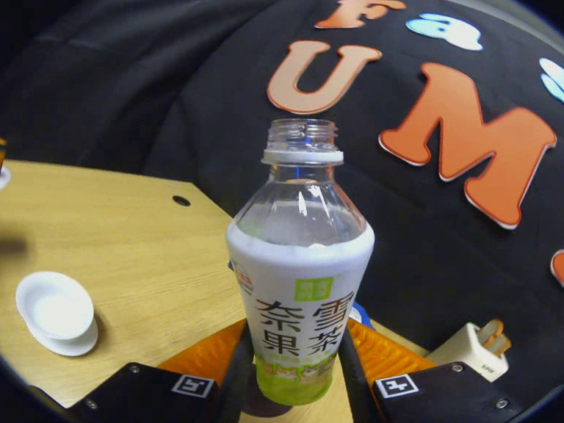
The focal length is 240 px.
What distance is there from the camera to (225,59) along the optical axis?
23.26 inches

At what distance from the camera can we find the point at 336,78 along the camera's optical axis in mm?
444

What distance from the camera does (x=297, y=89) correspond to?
49.4 centimetres

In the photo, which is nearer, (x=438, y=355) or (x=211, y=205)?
(x=438, y=355)

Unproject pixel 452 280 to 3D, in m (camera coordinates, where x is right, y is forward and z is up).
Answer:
(0.303, 0.320, -0.139)

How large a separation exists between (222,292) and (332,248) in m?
0.31

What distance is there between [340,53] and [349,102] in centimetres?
18.4

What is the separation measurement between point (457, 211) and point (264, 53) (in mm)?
685

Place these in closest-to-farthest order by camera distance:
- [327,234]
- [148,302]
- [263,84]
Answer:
[327,234]
[148,302]
[263,84]

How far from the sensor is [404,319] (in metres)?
0.37

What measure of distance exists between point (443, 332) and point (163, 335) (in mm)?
486

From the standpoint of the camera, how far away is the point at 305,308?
71mm

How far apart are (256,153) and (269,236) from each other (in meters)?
0.51

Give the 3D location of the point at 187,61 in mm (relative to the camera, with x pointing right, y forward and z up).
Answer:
(-330, 592, 583)

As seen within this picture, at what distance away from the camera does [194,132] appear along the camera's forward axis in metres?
0.63

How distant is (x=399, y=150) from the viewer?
0.38 metres

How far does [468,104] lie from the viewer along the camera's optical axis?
0.969ft

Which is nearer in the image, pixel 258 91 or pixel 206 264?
pixel 206 264

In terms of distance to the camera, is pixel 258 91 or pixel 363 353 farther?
pixel 258 91

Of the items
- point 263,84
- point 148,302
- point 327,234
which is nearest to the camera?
point 327,234

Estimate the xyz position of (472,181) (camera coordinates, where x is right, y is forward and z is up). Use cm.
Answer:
(32.3, 29.9, 6.2)

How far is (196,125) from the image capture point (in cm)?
63.1

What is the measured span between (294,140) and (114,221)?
1.345ft
